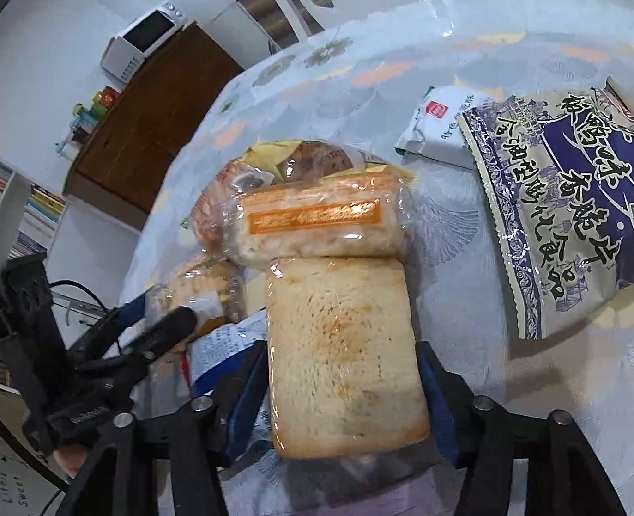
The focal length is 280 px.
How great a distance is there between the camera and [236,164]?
8.36 inches

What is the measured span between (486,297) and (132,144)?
1.331m

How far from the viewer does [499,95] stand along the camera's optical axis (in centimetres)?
13.9

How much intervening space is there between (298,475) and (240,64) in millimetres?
2039

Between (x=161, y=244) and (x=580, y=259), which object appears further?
(x=161, y=244)

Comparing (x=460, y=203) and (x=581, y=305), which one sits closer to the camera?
(x=581, y=305)

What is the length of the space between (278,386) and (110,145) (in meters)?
1.271

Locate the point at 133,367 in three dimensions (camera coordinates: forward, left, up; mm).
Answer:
(121, 99, -56)

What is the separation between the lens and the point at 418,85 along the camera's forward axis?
0.592 ft

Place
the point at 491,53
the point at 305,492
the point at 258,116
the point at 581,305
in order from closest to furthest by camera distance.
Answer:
the point at 581,305
the point at 305,492
the point at 491,53
the point at 258,116

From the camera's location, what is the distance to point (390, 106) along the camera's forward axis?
18.7 centimetres

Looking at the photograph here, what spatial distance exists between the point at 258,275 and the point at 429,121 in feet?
0.478

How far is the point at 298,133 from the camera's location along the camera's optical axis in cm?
23.4

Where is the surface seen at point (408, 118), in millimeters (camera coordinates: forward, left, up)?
(173, -61, 97)

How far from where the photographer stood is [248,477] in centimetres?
13.3

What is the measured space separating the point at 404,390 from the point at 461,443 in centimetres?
3.4

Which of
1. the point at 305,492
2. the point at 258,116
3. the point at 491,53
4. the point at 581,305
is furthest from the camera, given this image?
the point at 258,116

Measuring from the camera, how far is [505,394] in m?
0.087

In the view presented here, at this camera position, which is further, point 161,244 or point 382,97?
point 161,244

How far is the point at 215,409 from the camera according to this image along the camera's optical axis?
72 mm

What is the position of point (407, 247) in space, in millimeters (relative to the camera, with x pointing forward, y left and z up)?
(108, -35, 4)

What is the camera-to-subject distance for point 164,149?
1.109m

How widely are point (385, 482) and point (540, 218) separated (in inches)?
5.10
